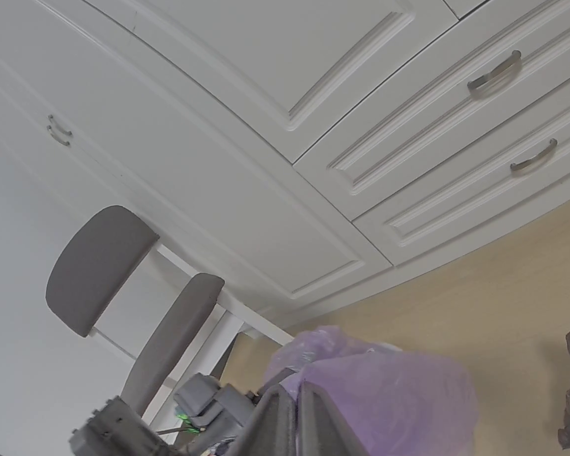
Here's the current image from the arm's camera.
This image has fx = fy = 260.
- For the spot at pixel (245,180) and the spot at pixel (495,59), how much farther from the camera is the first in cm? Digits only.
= 28.9
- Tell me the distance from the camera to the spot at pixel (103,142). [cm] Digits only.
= 60.9
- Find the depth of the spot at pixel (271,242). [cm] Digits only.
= 69.0
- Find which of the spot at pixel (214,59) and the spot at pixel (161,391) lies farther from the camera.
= spot at pixel (214,59)
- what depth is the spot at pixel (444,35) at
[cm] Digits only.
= 30.7
